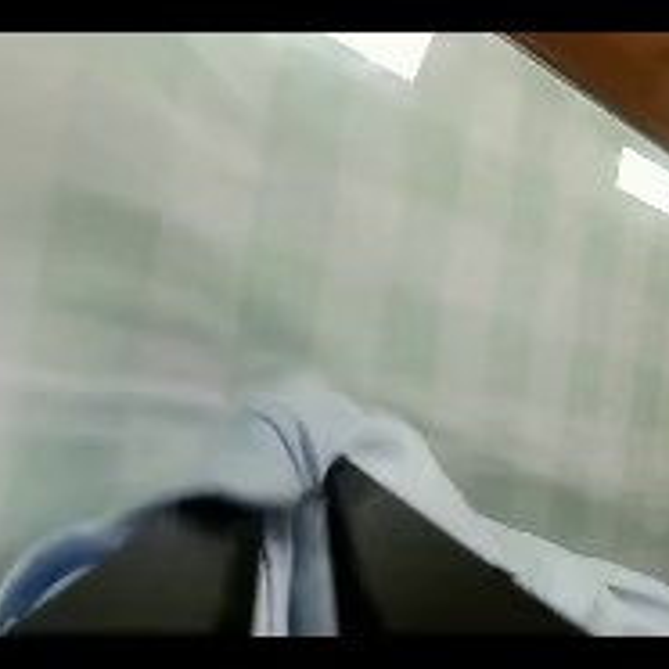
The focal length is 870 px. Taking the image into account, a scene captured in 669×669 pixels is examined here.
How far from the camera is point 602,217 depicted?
1.705 feet

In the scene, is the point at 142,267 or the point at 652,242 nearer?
the point at 142,267

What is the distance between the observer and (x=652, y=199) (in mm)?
567

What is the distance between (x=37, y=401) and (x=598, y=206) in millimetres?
366

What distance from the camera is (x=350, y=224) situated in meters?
0.367

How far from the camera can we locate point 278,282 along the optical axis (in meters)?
0.338

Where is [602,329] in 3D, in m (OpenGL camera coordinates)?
(0.157, 0.003, -0.513)

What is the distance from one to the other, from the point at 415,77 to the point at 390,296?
10.2 centimetres

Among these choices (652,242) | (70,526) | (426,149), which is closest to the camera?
(70,526)

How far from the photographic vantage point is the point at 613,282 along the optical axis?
0.525 m

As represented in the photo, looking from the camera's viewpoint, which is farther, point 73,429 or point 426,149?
point 426,149

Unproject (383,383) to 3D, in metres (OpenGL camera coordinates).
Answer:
(0.021, -0.021, -0.380)

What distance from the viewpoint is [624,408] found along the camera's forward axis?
0.533 meters

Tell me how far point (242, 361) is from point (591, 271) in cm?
26.2

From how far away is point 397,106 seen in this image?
1.283 feet

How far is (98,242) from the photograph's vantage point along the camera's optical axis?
28.4cm

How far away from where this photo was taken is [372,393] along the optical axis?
0.375 m

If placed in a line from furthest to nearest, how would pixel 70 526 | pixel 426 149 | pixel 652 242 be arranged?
pixel 652 242 > pixel 426 149 > pixel 70 526

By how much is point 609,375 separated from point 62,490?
13.82 inches

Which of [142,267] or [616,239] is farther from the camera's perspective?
[616,239]

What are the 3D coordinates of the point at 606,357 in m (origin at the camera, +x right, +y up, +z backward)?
(0.160, -0.014, -0.515)

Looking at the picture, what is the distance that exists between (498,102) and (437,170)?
66 mm

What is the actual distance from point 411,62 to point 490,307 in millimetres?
125
